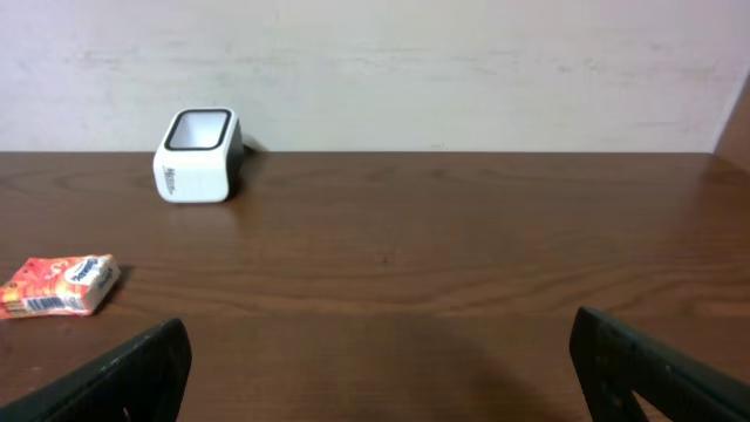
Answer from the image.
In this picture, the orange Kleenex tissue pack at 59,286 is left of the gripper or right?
left
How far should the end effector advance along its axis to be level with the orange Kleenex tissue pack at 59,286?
That'd be 7.1 inches.
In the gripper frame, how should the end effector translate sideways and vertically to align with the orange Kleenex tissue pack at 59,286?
It's 10.1 inches to the left and 4.5 inches down in the gripper's frame.
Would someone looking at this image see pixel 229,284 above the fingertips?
Yes.
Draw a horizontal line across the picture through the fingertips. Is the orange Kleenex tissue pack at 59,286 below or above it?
In the picture, the orange Kleenex tissue pack at 59,286 is above the fingertips.
